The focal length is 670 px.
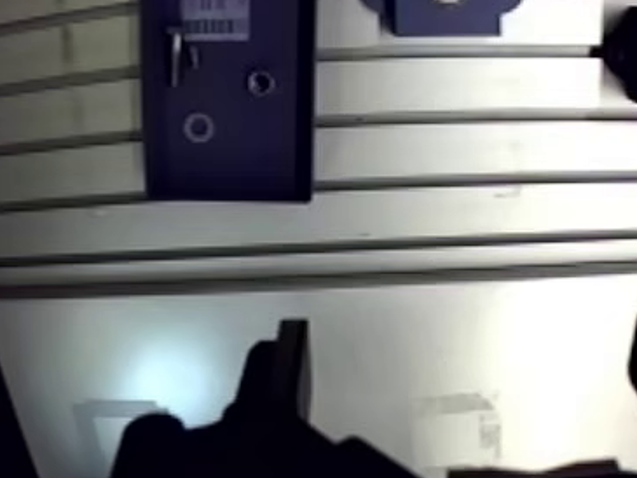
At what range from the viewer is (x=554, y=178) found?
50.4 cm

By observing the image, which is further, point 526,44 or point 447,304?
point 447,304

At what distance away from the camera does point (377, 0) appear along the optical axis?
45.4 centimetres

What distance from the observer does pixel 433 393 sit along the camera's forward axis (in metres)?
0.56

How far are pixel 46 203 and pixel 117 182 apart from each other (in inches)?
2.88

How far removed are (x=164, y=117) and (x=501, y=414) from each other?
1.243 ft

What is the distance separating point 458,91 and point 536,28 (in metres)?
0.08

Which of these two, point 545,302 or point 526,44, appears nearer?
point 526,44

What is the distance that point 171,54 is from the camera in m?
0.47

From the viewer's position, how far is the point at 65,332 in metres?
0.56

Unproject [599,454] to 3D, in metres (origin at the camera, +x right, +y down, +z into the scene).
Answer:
(0.267, 0.206, 0.576)

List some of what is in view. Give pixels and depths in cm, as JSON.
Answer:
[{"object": "dark blue tray", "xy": [232, 164], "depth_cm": 50.6}, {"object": "bearing", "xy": [199, 129], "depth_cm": 49.6}, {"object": "metal pin", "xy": [175, 49], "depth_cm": 46.5}]

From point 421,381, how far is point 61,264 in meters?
0.33

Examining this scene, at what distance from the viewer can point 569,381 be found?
55.0 cm

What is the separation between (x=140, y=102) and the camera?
1.634 feet

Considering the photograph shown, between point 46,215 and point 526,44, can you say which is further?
point 46,215

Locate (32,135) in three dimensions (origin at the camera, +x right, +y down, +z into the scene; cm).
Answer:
(-23.5, -8.6, 51.0)

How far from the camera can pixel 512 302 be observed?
529 millimetres
